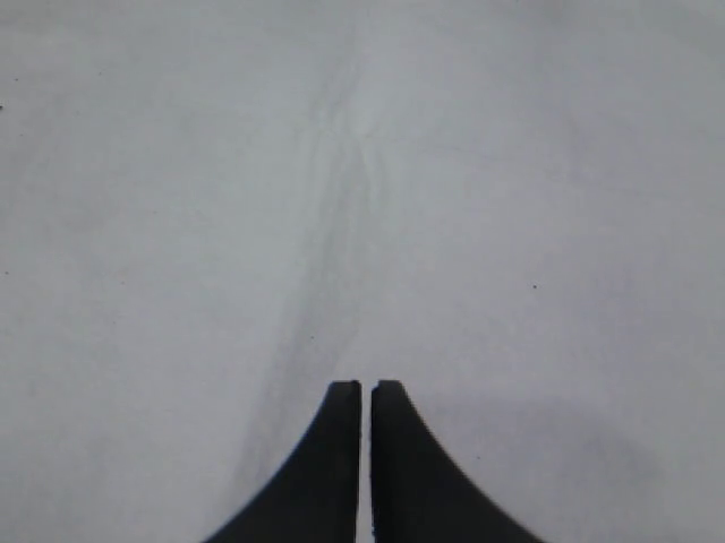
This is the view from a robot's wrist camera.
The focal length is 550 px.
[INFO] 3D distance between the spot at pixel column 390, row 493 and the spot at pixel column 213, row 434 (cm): 13.2
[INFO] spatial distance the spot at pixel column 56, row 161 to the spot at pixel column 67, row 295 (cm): 7.3
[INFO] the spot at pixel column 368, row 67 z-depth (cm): 32.4
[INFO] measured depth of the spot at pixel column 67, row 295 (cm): 21.2
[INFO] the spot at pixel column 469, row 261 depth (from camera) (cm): 24.7
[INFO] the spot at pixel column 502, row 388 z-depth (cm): 21.2
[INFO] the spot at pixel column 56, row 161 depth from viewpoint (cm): 25.0
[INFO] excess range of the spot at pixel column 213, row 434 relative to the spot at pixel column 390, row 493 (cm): 11.5
